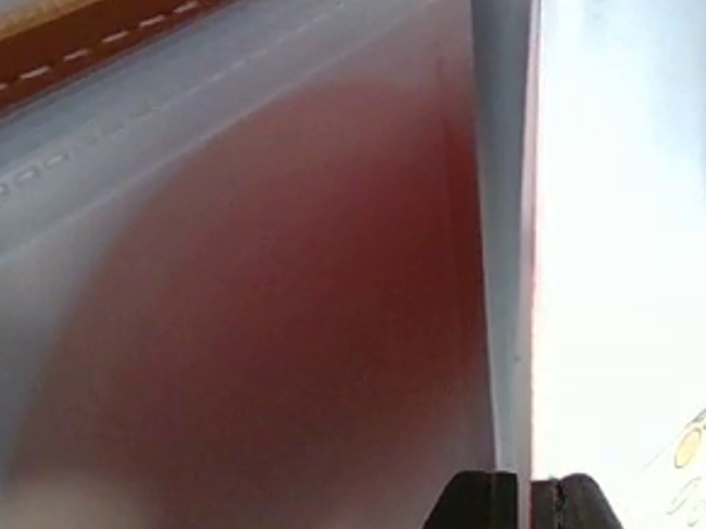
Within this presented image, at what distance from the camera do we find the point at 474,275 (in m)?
0.112

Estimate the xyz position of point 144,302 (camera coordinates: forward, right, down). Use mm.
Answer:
(81, -15, 3)

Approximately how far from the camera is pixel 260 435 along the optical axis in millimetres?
94

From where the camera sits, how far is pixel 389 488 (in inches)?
4.42

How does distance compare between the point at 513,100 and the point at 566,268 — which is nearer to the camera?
the point at 513,100

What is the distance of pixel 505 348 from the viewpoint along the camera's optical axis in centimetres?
11.5

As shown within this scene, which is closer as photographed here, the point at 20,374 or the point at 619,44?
the point at 20,374

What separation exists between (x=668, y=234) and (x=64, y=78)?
9.2cm

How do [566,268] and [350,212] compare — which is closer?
[350,212]

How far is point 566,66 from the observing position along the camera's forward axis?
11.1 cm

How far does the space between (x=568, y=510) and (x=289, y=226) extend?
32 millimetres

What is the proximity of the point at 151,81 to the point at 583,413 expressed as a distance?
90 millimetres

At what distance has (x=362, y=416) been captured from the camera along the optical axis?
10.5 cm

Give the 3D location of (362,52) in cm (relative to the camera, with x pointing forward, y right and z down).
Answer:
(8.8, 0.1, -1.8)

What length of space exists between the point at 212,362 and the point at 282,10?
0.028 metres

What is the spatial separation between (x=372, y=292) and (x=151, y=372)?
24mm

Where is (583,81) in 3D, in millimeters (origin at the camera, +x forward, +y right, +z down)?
(114, 26, -20)

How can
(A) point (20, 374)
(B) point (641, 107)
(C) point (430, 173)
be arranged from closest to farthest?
1. (A) point (20, 374)
2. (C) point (430, 173)
3. (B) point (641, 107)

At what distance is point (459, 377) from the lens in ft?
0.377

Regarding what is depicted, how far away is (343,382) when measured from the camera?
101 mm

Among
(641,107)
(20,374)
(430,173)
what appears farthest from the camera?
(641,107)

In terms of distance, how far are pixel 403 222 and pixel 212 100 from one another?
0.090ft

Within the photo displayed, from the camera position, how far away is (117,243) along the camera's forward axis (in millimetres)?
77
